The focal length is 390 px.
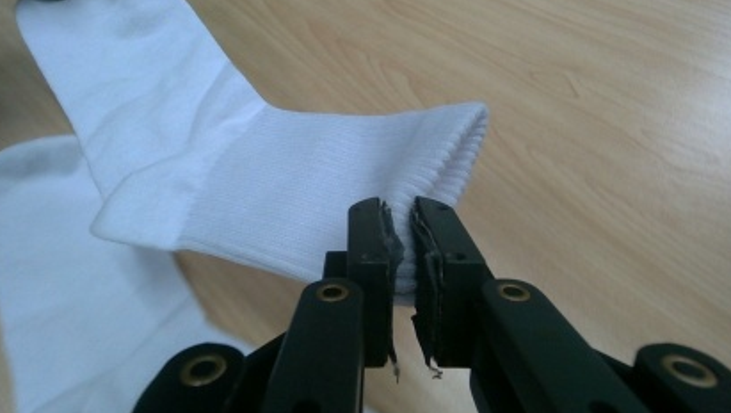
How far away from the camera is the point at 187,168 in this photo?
167mm

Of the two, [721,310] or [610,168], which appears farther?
[610,168]

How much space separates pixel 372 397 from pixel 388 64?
0.20m

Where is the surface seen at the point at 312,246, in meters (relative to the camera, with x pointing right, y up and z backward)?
(-0.018, -0.014, -0.133)

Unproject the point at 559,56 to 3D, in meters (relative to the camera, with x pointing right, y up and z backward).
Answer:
(0.121, 0.094, -0.241)

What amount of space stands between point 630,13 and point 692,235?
0.16 m

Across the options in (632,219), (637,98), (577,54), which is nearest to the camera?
(632,219)

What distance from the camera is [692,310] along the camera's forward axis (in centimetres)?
16.1

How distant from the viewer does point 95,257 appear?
0.662 feet

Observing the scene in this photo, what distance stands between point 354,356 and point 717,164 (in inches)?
9.06

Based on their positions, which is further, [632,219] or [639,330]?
[632,219]

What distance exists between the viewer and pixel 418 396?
0.15m

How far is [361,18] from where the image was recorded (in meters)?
0.28

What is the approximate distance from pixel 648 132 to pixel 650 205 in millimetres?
47

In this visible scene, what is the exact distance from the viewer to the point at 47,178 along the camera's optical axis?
23.2cm

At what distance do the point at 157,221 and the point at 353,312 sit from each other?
0.12 meters

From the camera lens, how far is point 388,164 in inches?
5.18

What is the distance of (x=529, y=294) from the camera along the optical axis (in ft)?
0.23

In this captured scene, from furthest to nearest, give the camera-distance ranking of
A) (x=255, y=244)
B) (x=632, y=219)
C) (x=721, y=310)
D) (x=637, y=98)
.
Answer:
(x=637, y=98)
(x=632, y=219)
(x=721, y=310)
(x=255, y=244)

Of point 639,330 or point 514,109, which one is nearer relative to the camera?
point 639,330

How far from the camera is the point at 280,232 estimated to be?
13.9cm

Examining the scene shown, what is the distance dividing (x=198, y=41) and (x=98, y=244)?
0.12 m

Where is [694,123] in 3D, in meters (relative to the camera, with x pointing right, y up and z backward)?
(0.177, 0.044, -0.207)
